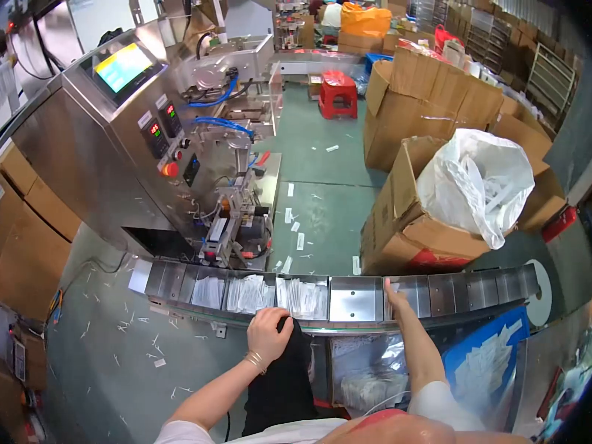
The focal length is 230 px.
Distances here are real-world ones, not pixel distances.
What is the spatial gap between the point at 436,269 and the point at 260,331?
2.066 feet

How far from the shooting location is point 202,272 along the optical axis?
746 millimetres

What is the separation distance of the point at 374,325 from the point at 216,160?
0.83m

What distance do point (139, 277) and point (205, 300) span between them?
0.27 metres

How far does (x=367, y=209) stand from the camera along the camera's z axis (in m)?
1.22

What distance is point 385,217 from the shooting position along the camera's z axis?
753 millimetres

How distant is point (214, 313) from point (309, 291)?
32.0 cm

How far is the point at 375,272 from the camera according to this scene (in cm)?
86.4

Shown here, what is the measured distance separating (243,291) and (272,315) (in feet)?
0.72

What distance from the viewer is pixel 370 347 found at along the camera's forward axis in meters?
0.76

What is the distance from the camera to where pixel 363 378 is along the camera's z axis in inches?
24.02

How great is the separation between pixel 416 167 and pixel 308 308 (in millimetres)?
594

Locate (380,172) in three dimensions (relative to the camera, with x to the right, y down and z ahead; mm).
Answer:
(538, -313, 1358)

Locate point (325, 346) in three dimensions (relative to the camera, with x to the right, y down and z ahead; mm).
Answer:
(115, 458, 747)

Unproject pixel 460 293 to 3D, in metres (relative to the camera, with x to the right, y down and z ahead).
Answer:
(0.591, 0.255, 0.630)

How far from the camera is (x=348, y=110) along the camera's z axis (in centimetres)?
163.4

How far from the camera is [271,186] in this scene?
1.11 m

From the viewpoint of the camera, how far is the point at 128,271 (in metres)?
0.95
